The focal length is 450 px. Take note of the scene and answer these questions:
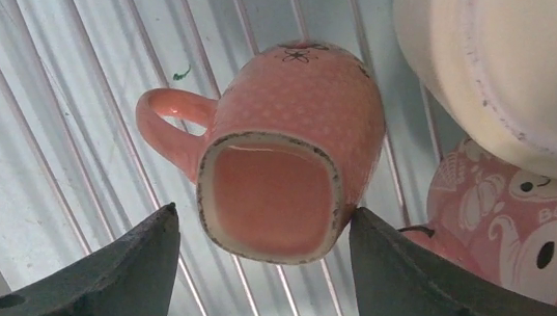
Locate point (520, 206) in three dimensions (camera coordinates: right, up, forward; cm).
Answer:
(8.1, -1.6, 15.0)

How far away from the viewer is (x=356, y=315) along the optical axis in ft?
0.976

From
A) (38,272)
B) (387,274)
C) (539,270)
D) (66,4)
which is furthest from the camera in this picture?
(38,272)

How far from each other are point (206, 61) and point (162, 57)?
2.5 cm

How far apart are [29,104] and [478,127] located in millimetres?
237

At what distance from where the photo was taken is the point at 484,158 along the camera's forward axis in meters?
0.185

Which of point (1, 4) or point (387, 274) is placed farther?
point (1, 4)

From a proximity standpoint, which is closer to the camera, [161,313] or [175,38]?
[161,313]

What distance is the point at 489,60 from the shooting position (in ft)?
0.393

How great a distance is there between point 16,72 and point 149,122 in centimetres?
13.6

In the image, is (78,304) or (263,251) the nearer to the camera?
(78,304)

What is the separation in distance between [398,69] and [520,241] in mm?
132

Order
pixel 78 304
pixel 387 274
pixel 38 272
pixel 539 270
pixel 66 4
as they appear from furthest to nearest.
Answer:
1. pixel 38 272
2. pixel 66 4
3. pixel 539 270
4. pixel 387 274
5. pixel 78 304

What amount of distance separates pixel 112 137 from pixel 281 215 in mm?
163

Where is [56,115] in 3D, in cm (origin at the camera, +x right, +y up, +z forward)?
(-12.9, 2.4, 25.5)

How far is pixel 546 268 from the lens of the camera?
127 mm

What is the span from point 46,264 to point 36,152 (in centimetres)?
7.7

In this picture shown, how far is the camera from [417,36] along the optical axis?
143 mm

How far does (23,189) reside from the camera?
0.269m

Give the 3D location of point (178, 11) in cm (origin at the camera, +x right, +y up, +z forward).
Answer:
(-5.3, 7.8, 23.9)

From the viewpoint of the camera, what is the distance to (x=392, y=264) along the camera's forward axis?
0.099m

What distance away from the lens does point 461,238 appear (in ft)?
0.576

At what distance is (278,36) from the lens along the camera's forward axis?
0.798 ft
